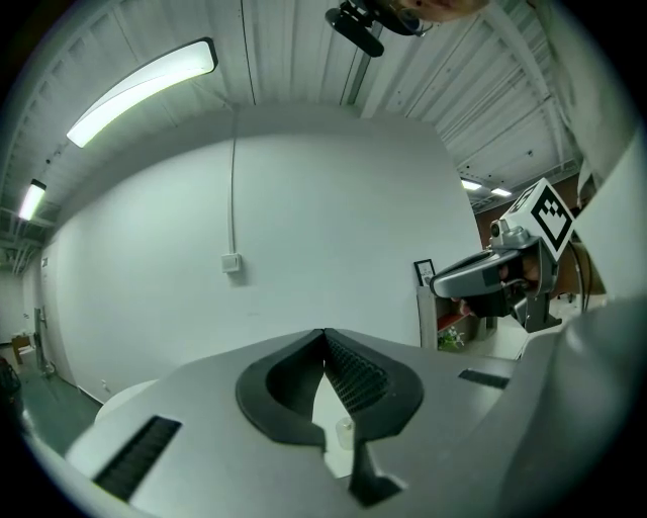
- the switch plate at pixel x=234, y=264 range from camera (cm): 66.7
- distance the switch plate at pixel x=234, y=264 to pixel x=254, y=138 (cm): 83.9
- estimated 3D distance, pixel x=459, y=282 to pixel x=256, y=186 (cm): 93.1
- depth reading for pixel x=404, y=133 (cm): 106.2
- distance from pixel x=352, y=220 to pixel x=222, y=128 (cm): 113.7
